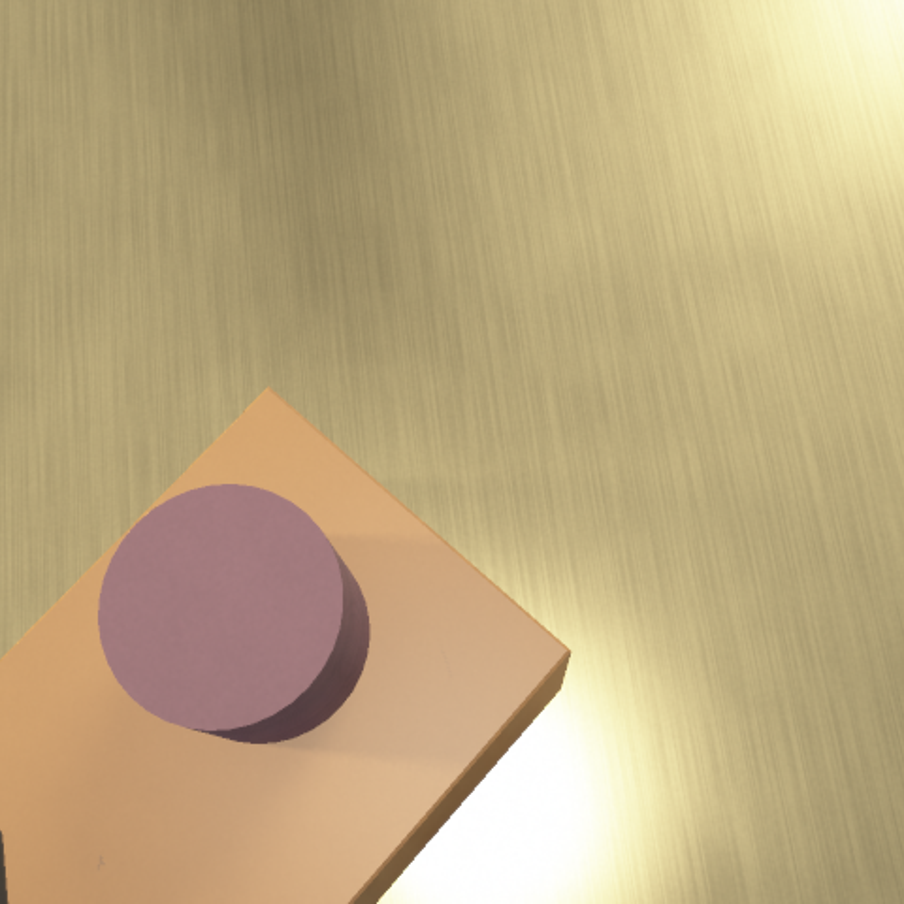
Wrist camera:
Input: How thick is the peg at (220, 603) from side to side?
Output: 3.1 centimeters.
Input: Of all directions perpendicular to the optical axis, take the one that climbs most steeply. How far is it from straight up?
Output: 72°.
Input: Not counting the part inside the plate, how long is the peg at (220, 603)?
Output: 2.6 centimeters.
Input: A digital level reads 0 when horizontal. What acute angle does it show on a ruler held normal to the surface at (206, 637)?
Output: 90°.
